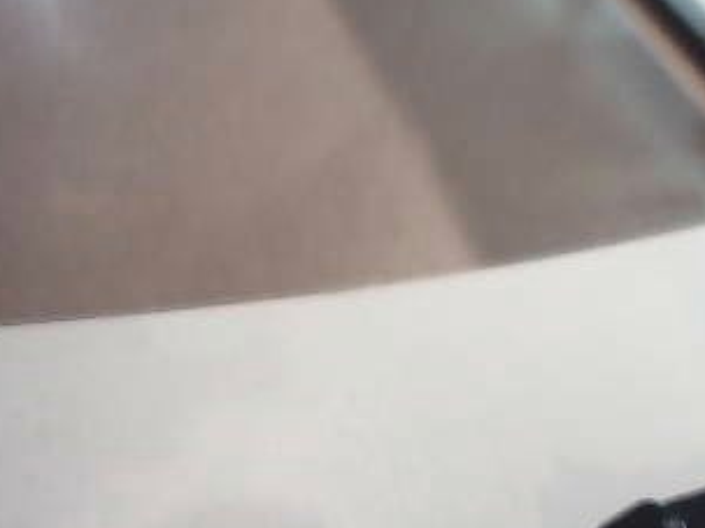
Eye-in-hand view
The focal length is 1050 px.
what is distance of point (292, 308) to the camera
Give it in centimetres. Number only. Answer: 48.5
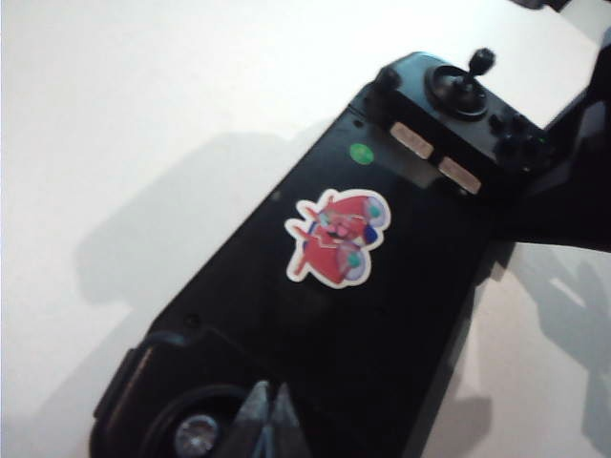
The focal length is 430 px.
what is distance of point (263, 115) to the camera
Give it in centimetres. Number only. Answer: 19.9
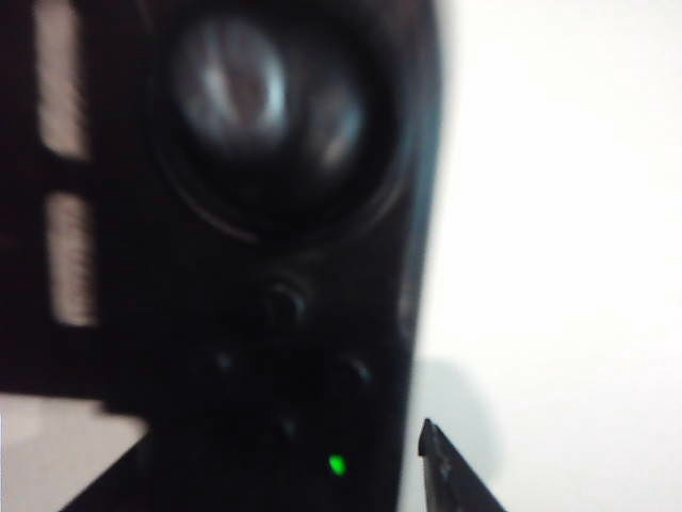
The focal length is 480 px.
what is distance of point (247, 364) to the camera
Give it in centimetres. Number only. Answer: 11.0
